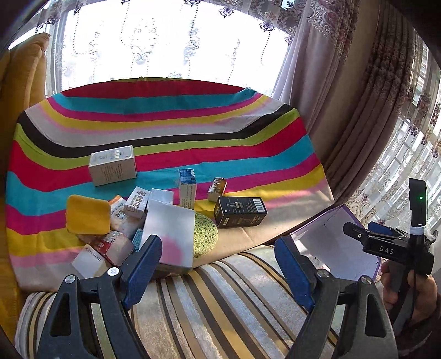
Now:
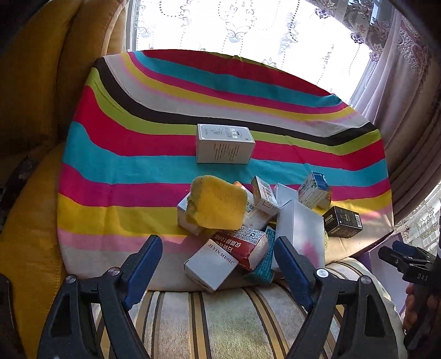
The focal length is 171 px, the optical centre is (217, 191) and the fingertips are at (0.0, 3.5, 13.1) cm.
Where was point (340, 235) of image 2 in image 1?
[240, 225]
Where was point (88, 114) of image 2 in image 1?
[18, 163]
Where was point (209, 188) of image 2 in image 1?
[72, 205]
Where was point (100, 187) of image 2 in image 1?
[32, 219]
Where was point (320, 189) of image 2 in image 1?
[185, 184]
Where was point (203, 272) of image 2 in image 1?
[82, 269]
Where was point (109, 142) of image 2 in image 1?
[36, 182]
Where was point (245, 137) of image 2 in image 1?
[126, 154]
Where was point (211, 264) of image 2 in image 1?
[86, 263]
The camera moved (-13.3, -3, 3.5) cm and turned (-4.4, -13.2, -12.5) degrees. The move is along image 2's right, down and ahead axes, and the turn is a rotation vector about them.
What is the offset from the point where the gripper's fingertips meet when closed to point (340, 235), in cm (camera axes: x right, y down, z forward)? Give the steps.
In image 1: (240, 225)
Lens distortion: too large to triangulate
Depth ≈ 24.7 cm
Right of the camera ≈ 22.7 cm
Down from the camera ≈ 8.2 cm
Offset = (right, down, depth) − fingertips = (22.7, 8.2, 24.7) − (0.0, 3.5, 13.1) = (22.7, 4.7, 11.6) cm
Between the fingers? no
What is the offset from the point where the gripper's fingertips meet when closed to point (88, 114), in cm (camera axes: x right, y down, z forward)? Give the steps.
In image 1: (18, 163)
Lens distortion: too large to triangulate
Depth ≈ 19.4 cm
Right of the camera ≈ -20.8 cm
Down from the camera ≈ -12.3 cm
Offset = (right, down, depth) − fingertips = (-20.8, -12.3, 19.4) − (0.0, 3.5, 13.1) = (-20.8, -15.8, 6.3) cm
Between the fingers? no
